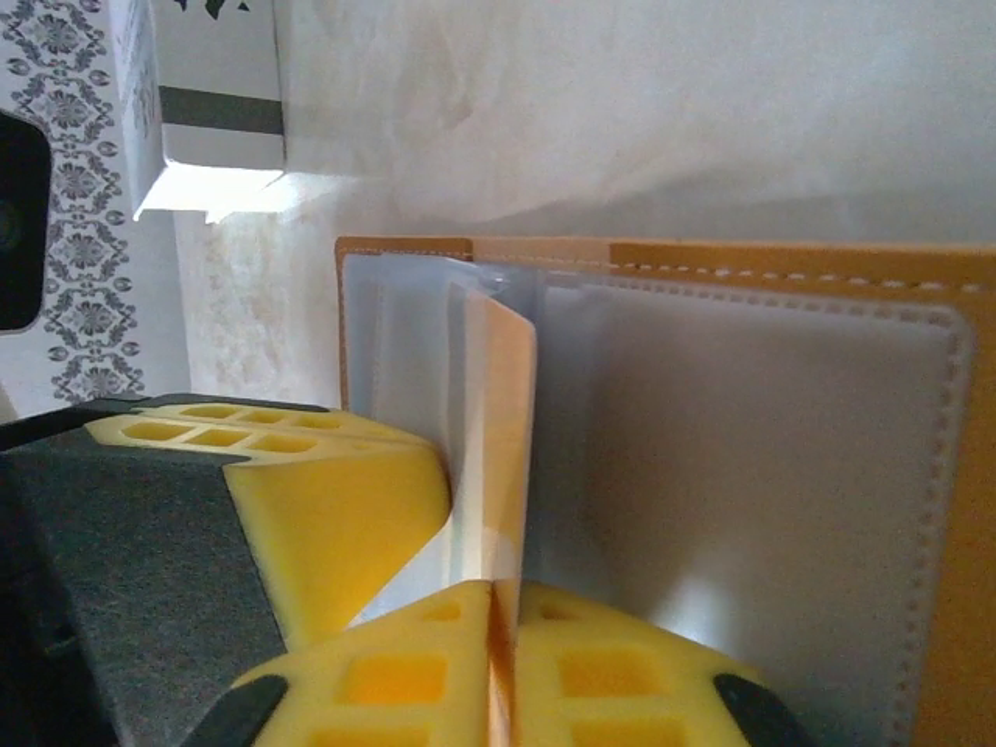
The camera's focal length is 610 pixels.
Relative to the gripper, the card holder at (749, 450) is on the right.
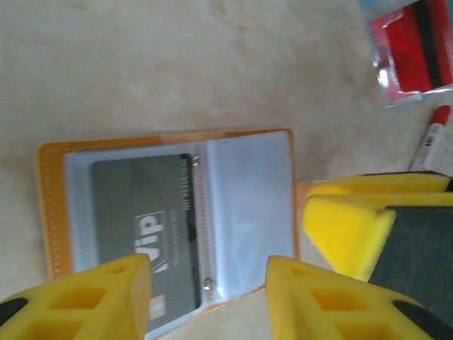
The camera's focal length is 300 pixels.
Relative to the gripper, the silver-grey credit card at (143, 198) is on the left.
